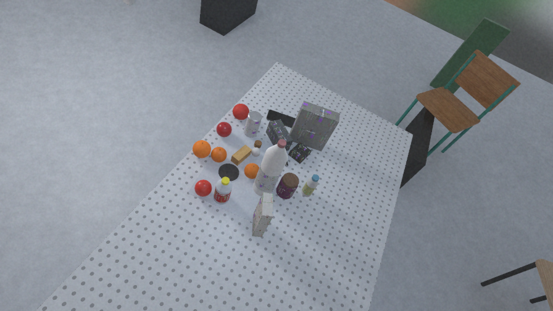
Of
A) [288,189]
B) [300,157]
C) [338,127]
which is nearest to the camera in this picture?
[288,189]

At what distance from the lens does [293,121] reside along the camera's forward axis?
1.649 meters

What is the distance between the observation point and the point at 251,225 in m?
1.237

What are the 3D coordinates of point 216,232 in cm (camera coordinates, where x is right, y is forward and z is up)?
(-22.6, 118.2, -29.1)

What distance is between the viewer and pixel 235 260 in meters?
1.138

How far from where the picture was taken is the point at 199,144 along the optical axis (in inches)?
52.08

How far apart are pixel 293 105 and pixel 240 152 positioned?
50.5cm

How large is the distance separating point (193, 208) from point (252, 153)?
367 millimetres

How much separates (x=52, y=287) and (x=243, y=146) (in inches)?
46.01

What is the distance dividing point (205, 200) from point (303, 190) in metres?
0.419

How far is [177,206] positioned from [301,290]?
0.557 meters

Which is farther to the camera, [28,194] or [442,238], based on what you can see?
[442,238]

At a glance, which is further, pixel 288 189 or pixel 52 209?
pixel 52 209

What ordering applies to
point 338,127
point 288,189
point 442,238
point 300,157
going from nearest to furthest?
point 288,189, point 300,157, point 338,127, point 442,238

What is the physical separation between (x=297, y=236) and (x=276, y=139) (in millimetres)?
465

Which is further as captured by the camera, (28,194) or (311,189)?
(28,194)

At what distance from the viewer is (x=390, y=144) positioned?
1753 millimetres

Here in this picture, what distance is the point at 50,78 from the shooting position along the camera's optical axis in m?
2.294

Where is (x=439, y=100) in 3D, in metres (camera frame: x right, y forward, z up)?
(1.364, 2.631, 0.456)

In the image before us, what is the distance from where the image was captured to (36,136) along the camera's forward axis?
1989 millimetres

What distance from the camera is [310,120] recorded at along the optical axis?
4.732 feet

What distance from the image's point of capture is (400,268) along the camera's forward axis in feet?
6.886

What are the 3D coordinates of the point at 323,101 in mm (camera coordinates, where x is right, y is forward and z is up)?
(270, 1827, 313)
